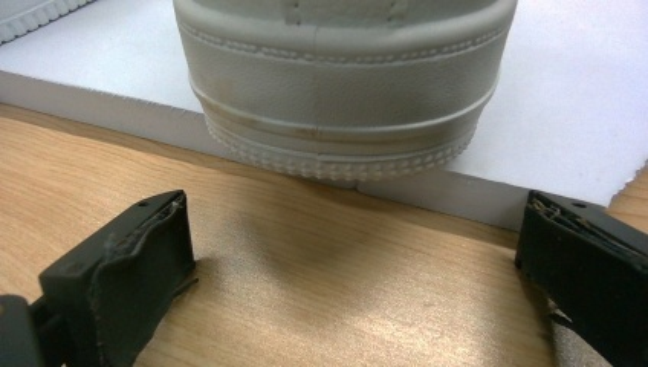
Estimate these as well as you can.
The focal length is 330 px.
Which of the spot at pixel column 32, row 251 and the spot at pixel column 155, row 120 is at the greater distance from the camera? spot at pixel column 155, row 120
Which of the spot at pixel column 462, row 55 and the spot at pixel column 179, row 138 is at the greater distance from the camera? spot at pixel column 179, row 138
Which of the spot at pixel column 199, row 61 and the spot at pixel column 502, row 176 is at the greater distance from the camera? spot at pixel column 502, row 176
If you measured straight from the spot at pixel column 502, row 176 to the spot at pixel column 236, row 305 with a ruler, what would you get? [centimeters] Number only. 8.3
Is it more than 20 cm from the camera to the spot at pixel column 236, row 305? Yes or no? No
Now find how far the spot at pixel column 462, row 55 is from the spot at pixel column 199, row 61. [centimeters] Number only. 5.3
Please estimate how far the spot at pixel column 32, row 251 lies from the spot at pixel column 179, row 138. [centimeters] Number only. 5.6
